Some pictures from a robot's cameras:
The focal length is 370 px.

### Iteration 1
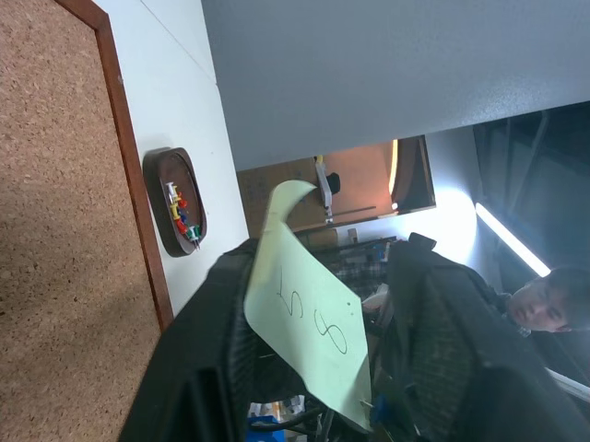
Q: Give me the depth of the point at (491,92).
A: The depth is 758mm.
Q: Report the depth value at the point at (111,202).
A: I'd say 201mm.

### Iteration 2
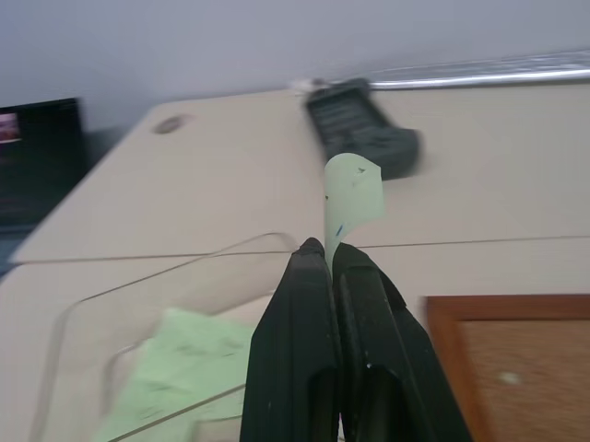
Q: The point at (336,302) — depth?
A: About 71mm.
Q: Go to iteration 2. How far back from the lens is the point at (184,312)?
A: That's 261mm.
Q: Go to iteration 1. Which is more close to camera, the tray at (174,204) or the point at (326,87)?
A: The tray at (174,204) is closer to the camera.
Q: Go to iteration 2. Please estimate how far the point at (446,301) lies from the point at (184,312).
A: Just about 179mm.
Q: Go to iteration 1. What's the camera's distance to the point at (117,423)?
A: 169mm or so.
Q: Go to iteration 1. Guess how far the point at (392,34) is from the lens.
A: 739mm.
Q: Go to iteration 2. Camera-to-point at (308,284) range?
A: 73mm from the camera.
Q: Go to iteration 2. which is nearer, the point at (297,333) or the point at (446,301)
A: Closer: the point at (297,333)
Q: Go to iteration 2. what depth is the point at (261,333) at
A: Looks like 67mm.
